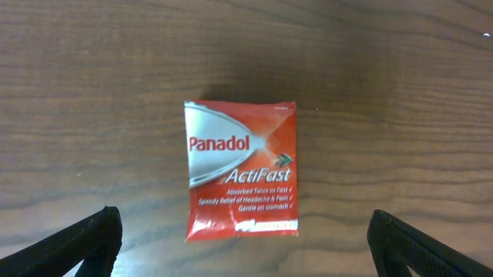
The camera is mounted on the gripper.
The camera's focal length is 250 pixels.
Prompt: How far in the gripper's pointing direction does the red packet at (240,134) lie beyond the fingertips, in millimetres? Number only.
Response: 69

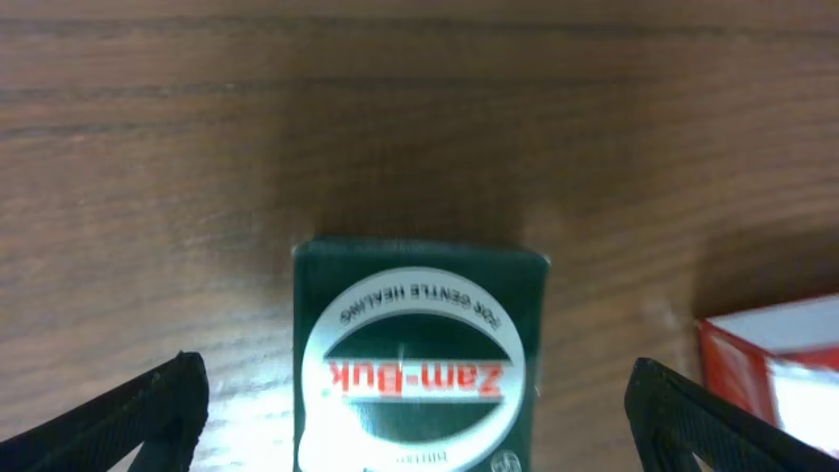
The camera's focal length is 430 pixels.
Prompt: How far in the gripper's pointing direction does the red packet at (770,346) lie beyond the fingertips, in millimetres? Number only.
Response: 18

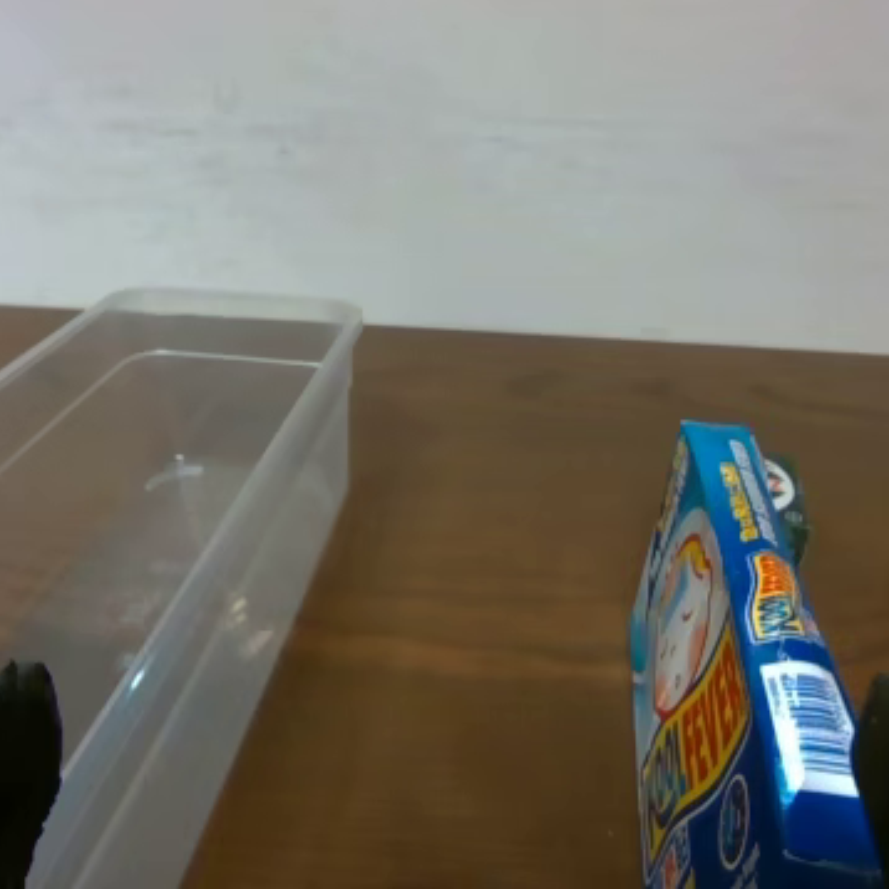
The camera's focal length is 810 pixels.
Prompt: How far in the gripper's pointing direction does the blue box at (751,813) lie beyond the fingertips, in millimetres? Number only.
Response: 32

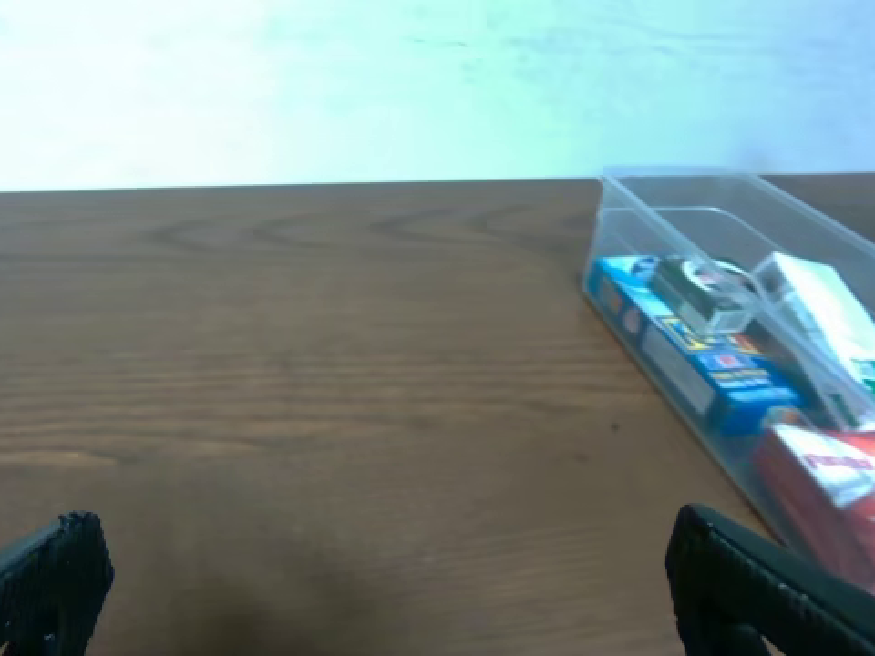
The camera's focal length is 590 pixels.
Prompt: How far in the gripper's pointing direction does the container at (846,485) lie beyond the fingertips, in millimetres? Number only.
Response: 152

